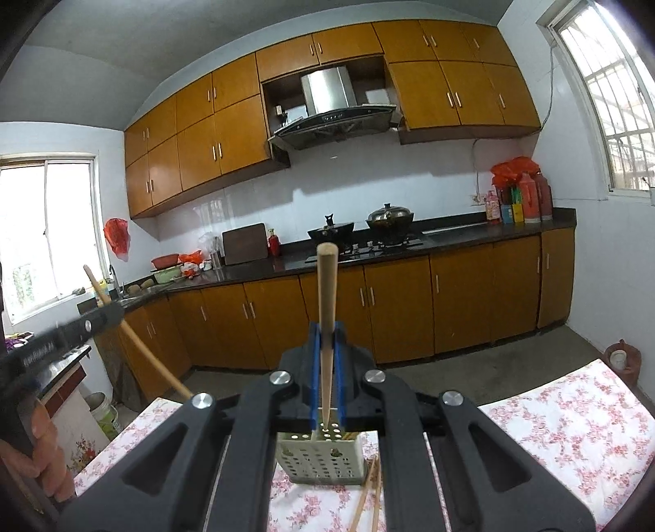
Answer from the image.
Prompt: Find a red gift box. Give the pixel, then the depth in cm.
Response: no red gift box visible

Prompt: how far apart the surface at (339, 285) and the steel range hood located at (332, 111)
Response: 104 centimetres

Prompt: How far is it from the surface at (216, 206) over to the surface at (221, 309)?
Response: 99 centimetres

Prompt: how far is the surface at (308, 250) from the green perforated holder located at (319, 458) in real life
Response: 168 centimetres

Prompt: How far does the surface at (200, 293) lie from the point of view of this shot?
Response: 160 centimetres

